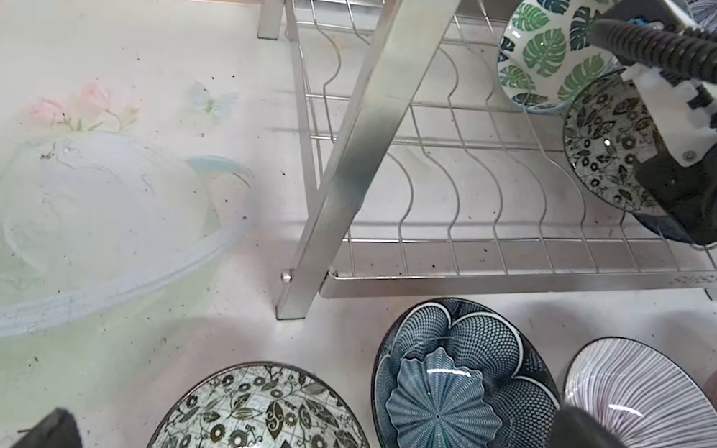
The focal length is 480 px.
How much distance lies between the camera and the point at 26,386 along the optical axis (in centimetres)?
27.9

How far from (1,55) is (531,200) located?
1.556ft

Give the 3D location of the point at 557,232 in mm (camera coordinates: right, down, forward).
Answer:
(174, 4, 448)

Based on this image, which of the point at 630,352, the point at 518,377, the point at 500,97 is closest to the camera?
the point at 518,377

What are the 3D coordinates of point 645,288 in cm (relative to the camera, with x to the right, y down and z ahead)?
(24.2, 4.8, 44.4)

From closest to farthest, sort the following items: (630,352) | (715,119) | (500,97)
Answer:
(715,119), (630,352), (500,97)

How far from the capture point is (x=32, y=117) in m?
0.35

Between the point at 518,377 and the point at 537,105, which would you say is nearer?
the point at 518,377

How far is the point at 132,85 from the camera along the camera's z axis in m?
0.39

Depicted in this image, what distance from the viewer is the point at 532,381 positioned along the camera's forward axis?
32.0 centimetres

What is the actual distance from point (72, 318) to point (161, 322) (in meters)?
0.05

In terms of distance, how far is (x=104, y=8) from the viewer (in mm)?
420

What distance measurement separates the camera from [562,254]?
0.44 metres

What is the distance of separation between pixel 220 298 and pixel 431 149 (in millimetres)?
230

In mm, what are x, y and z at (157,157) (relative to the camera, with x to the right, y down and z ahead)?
(-160, -50, 369)

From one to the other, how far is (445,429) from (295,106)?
26.9 centimetres

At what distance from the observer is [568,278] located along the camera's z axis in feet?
1.34

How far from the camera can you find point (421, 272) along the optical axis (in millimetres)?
390

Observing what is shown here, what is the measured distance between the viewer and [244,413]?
29.1 centimetres

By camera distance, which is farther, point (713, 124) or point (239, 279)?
point (239, 279)

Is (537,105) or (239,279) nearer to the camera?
(239,279)

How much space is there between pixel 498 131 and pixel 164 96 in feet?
1.04
